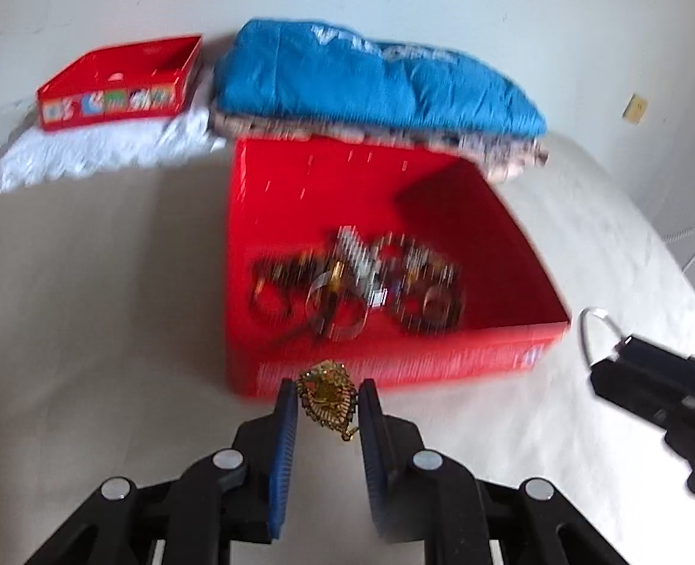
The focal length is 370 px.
For the gold pendant located at (327, 393) versus the blue quilt located at (372, 81), the deeper object is the blue quilt.
As for the bed located at (24, 327) and the smaller red box located at (121, 81), the farther away is the smaller red box.
The actual distance between the blue quilt located at (372, 81) and the bed located at (24, 327) is close to 0.462 metres.
Seen from the camera, point (263, 56) lies at a depth of 0.400 metres.
The segment joining the gold pendant located at (327, 393) and point (285, 47) has a length of 0.464 metres.
In this image, the depth of point (380, 101) is roughly 0.423 metres.
